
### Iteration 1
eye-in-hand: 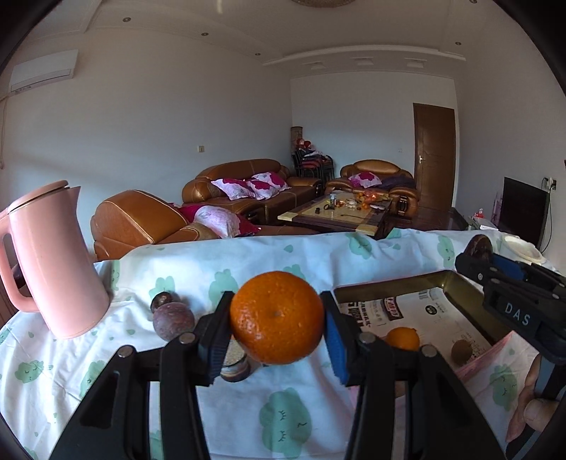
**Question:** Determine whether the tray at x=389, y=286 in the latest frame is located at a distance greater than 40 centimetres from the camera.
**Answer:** nope

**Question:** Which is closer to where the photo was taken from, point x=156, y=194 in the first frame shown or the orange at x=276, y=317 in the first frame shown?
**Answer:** the orange at x=276, y=317 in the first frame shown


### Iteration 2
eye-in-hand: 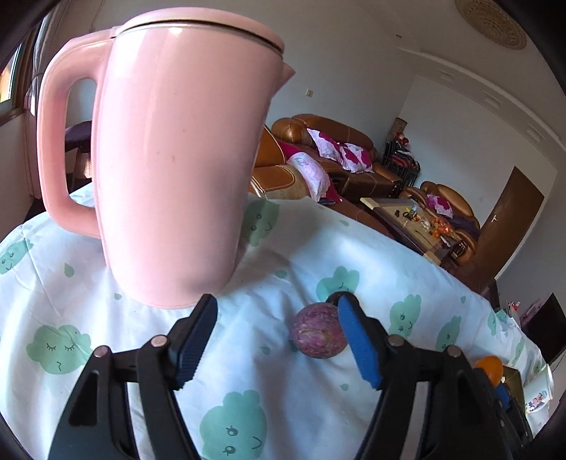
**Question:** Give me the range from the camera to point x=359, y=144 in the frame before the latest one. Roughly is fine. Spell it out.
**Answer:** three hundred eighty-two centimetres


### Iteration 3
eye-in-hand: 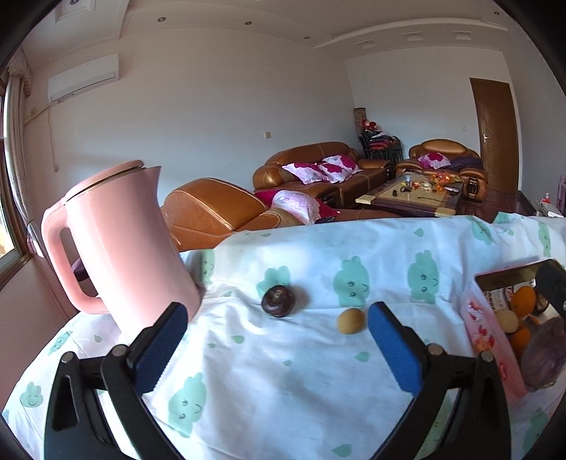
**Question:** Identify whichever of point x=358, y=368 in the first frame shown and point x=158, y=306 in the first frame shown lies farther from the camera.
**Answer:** point x=158, y=306 in the first frame shown

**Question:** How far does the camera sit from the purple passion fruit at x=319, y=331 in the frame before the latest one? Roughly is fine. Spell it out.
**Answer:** fifteen centimetres

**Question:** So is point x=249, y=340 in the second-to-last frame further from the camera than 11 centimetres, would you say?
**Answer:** yep

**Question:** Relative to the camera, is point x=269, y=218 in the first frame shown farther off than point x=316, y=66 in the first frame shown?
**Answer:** nope

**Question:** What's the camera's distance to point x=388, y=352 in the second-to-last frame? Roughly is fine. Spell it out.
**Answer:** seven centimetres

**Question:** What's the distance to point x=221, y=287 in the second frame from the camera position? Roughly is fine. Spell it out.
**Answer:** twenty centimetres

